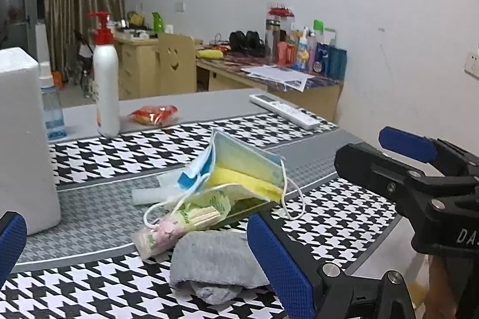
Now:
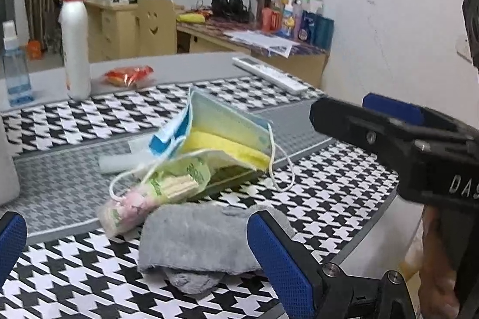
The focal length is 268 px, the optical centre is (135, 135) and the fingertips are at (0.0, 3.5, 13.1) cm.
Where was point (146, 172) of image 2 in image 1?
[176, 204]
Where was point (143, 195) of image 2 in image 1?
[174, 223]
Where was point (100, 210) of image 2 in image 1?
[136, 236]
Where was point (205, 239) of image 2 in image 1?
[226, 259]
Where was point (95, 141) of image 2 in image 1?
[126, 175]
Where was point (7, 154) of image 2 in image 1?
[52, 184]
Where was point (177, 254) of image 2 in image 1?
[203, 270]
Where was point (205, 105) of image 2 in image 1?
[227, 144]
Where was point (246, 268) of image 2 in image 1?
[260, 283]
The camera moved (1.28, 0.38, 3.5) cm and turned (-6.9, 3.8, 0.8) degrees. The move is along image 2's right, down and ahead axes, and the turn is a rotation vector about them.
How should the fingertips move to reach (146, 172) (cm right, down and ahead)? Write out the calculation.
In image 1: (176, 204)
Lens distortion: too large to triangulate
Depth by eye ≈ 22.3 cm
Right of the camera = (x - centre x) · depth / focal length = (146 - 135) · 22.3 / 268 = 0.9 cm
Down from the camera = (y - centre y) · depth / focal length = (172 - 135) · 22.3 / 268 = 3.1 cm
From the fingertips = (right, down, depth) - fingertips = (0.9, 3.1, 22.3) - (0.0, 3.5, 13.1) = (0.9, -0.4, 9.2) cm
Between the fingers? no
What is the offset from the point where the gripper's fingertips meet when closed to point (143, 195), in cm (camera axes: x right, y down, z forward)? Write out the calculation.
In image 1: (174, 223)
Lens distortion: too large to triangulate
Depth by eye ≈ 18.6 cm
Right of the camera = (x - centre x) · depth / focal length = (143 - 135) · 18.6 / 268 = 0.6 cm
Down from the camera = (y - centre y) · depth / focal length = (195 - 135) · 18.6 / 268 = 4.2 cm
From the fingertips = (right, down, depth) - fingertips = (0.6, 4.2, 18.6) - (0.0, 3.5, 13.1) = (0.6, 0.7, 5.5) cm
Between the fingers? no
